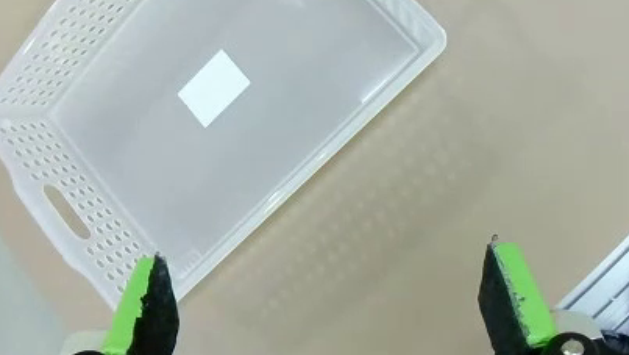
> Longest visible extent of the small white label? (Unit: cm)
around 5.0 cm
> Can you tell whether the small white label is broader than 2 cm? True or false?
true
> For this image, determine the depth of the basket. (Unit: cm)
around 42.7 cm
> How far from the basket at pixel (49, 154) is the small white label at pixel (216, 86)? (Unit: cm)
around 15.1 cm
